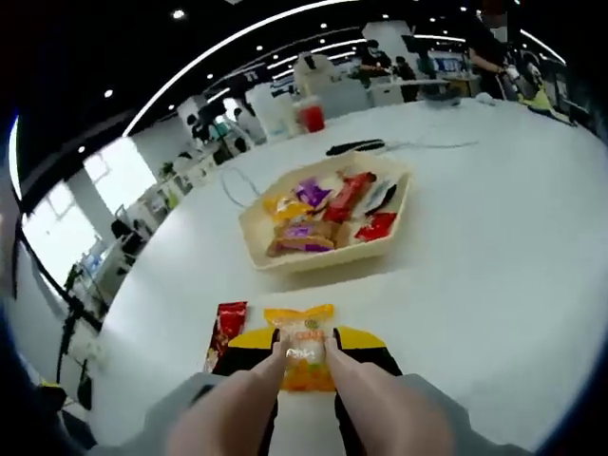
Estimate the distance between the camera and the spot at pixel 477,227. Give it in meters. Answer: 0.140 m.
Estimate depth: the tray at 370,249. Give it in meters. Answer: 0.153 m.
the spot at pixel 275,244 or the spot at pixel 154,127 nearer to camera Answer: The spot at pixel 275,244.
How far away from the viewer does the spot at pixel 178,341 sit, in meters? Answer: 0.175 m.
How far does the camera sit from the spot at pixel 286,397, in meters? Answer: 0.105 m.
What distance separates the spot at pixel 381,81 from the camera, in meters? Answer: 2.535 m.
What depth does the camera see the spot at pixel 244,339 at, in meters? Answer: 0.087 m.
